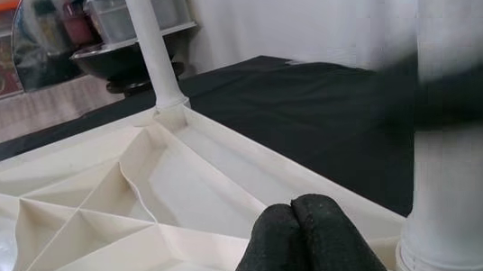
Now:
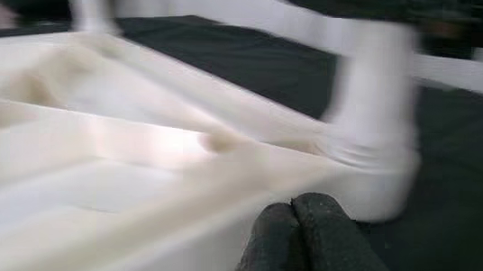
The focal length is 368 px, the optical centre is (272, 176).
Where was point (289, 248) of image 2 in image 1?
on the gripper
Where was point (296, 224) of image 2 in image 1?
on the gripper
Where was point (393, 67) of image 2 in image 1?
[476, 174]
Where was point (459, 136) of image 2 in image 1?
out of view
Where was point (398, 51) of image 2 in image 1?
[481, 159]
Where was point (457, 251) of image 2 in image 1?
out of view
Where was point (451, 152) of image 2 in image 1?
out of view
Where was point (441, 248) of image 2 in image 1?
out of view
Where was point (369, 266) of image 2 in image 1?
on the gripper
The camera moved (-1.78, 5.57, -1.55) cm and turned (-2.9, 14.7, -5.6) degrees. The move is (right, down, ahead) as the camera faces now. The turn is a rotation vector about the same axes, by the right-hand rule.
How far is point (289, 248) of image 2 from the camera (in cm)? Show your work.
In image 1: it moves with the camera, so can't triangulate
Depth by eye ≈ 7.1 cm
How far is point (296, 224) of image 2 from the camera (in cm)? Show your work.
In image 1: it moves with the camera, so can't triangulate
Depth by eye ≈ 8.1 cm
